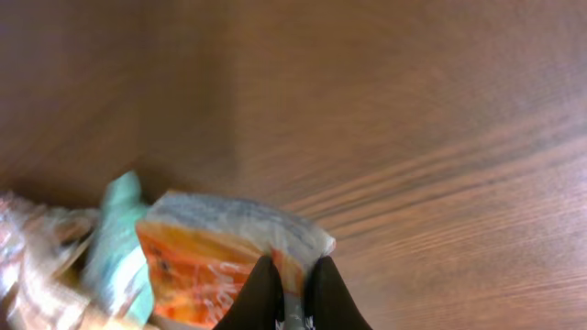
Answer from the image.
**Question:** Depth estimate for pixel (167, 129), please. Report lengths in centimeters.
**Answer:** 20.5

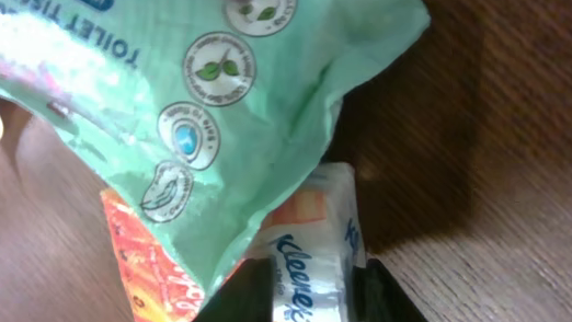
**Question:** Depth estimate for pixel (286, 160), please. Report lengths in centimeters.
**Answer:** 7.8

